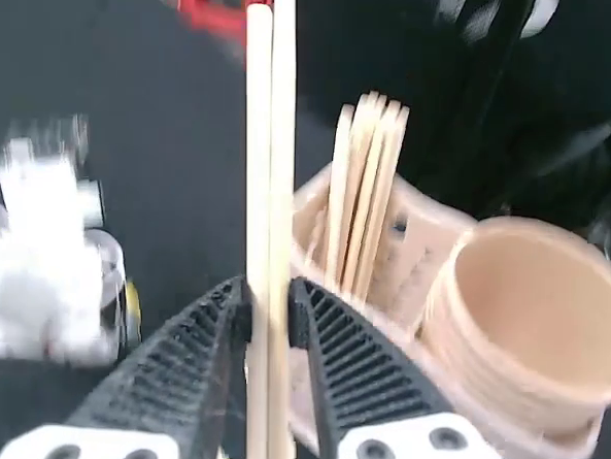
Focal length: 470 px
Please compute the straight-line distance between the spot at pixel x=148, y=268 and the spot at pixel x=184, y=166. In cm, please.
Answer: ~11 cm
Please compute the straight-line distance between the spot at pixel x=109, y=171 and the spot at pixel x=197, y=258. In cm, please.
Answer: ~11 cm
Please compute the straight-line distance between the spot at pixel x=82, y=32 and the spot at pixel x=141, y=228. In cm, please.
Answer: ~28 cm
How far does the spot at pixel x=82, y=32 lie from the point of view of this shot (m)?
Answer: About 0.50 m from the camera.
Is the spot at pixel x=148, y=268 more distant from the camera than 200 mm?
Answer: Yes.
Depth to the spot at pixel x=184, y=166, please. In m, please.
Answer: Approximately 0.42 m.
